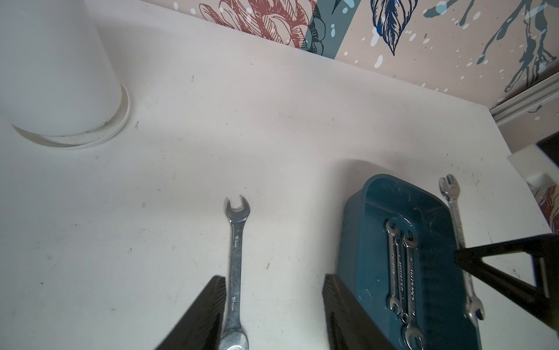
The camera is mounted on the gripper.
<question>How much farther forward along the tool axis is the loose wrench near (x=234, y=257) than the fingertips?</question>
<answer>Approx. 111 mm</answer>
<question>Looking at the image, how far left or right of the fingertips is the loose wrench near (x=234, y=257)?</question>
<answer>53 mm left</answer>
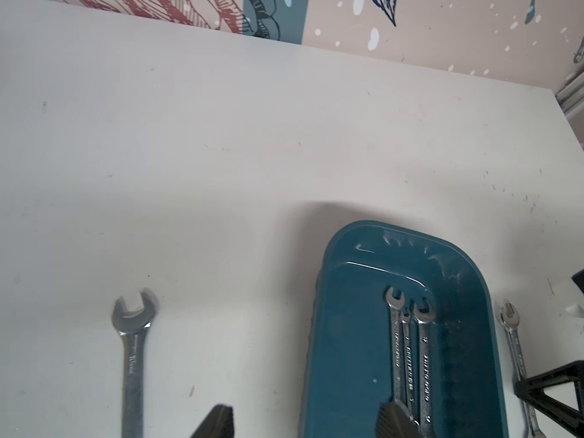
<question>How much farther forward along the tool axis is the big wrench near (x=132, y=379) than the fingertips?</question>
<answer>Approx. 101 mm</answer>
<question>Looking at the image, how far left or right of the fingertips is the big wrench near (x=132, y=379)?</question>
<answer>140 mm left</answer>
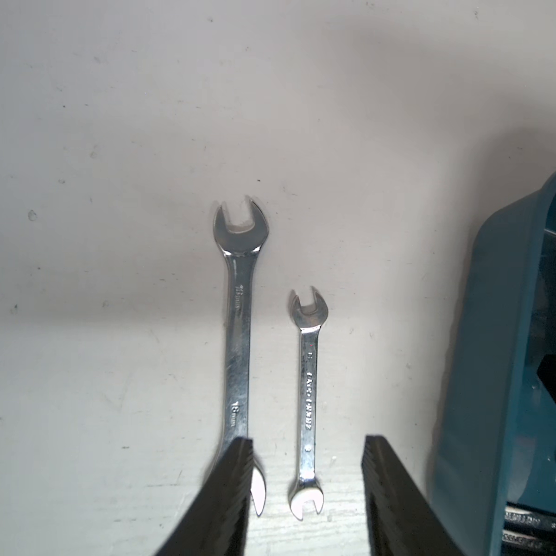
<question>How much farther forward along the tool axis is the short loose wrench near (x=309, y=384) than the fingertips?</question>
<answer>Approx. 80 mm</answer>
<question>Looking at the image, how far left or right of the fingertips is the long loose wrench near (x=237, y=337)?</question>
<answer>44 mm left</answer>
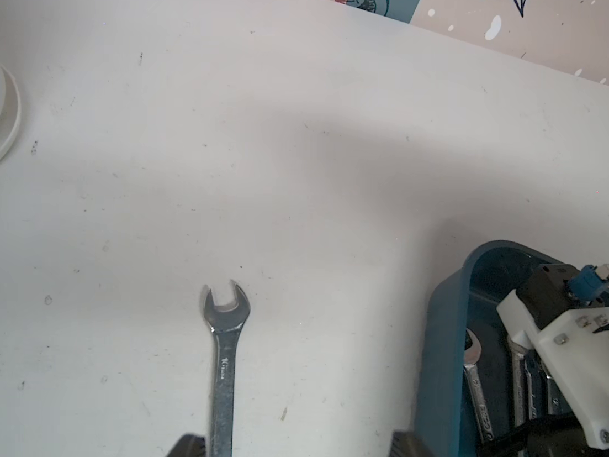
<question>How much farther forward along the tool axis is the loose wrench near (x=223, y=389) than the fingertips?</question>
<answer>Approx. 115 mm</answer>
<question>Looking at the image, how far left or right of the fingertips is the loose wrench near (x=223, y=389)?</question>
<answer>52 mm left</answer>
